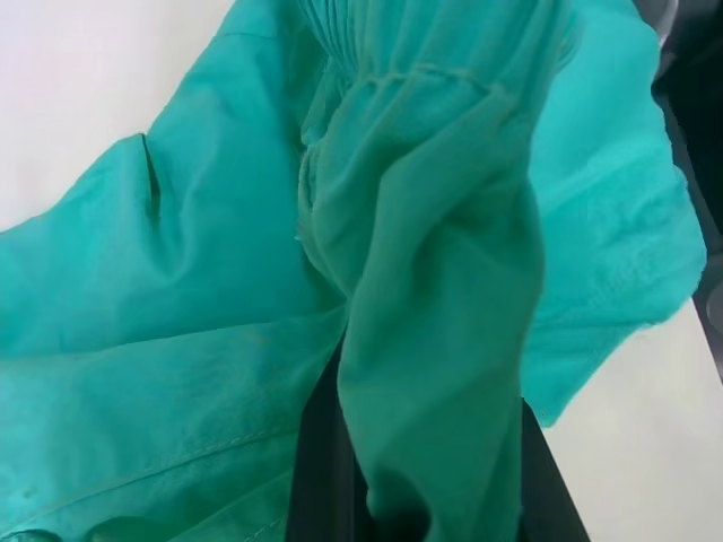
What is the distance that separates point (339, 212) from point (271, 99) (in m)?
0.087

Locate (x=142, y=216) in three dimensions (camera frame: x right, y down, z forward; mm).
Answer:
(-67, -18, 136)

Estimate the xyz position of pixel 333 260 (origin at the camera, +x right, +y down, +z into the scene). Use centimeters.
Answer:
(-0.5, -0.2, 7.1)

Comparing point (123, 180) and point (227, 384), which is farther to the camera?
point (123, 180)

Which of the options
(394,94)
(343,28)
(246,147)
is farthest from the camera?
(246,147)

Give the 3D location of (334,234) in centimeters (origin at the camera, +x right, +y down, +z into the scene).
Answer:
(-0.4, -0.6, 7.0)

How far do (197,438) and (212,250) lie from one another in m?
0.055

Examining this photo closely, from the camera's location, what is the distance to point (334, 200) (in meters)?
0.069

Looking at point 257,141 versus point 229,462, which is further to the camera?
point 257,141

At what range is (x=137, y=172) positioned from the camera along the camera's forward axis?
0.457 feet

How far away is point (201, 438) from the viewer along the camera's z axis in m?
0.096

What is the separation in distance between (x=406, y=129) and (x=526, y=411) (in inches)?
1.83

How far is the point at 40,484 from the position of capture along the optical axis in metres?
0.106

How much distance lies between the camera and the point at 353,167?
6.8 centimetres

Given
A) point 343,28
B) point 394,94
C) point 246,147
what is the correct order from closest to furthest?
point 394,94
point 343,28
point 246,147

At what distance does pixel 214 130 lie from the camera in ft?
0.452

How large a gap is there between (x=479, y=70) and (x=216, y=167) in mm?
93

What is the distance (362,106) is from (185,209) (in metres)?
0.083

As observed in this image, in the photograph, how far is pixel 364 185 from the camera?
6.8 centimetres

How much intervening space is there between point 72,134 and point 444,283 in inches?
7.24

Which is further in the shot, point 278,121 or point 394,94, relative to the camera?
point 278,121

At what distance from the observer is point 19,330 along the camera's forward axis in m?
0.135

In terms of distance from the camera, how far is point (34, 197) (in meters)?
0.173
